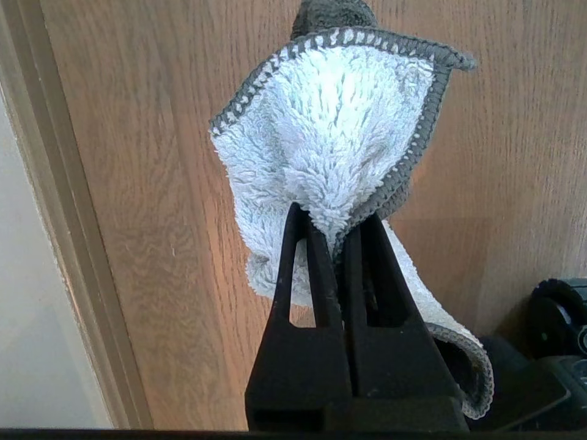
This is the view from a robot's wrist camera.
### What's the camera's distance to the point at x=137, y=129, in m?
0.459 m.

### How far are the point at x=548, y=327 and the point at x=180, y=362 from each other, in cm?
51.2 cm.

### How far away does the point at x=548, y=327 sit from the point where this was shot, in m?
0.493 m.

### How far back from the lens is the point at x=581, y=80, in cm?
44.0 cm.

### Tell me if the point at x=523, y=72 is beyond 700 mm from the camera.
Nope.

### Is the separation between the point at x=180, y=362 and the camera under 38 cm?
Nope.

